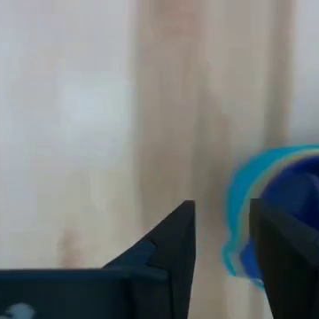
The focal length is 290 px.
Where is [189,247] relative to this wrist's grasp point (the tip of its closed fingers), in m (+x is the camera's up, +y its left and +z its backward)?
(-0.005, 0.016, 0.027)

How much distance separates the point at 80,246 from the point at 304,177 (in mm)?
164

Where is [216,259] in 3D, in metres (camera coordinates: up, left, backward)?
(-0.074, -0.042, -0.207)

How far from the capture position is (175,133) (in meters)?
0.198

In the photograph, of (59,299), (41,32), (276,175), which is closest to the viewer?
(59,299)

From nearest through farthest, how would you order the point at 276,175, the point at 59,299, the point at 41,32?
the point at 59,299 < the point at 276,175 < the point at 41,32

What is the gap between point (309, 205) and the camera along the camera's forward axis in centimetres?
19.5

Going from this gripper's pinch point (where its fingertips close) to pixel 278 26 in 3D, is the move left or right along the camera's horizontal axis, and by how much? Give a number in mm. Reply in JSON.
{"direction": "right", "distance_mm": 60}

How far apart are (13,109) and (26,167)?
1.47 inches

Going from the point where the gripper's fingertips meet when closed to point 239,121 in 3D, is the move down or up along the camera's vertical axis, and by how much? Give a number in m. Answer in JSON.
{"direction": "up", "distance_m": 0.048}

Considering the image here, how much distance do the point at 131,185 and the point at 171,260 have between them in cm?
14.0

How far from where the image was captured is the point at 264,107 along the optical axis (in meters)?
0.199

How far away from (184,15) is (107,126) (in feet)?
0.296

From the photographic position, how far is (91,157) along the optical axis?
0.649ft

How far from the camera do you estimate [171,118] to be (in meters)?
0.197

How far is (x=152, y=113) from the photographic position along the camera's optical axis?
197mm

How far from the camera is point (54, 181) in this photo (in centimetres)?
19.8

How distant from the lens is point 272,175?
0.496ft

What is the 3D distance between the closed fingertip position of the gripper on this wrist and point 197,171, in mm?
95

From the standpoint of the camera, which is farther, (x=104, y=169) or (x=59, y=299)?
(x=104, y=169)

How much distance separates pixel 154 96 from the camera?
0.642 ft

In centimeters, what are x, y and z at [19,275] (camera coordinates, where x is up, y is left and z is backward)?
(-1.4, 1.7, -3.8)

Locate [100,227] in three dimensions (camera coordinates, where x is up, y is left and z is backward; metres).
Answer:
(-0.047, 0.039, -0.202)

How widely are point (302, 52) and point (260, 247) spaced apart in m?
0.167

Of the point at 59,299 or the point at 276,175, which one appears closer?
the point at 59,299

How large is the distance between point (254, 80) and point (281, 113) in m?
0.031
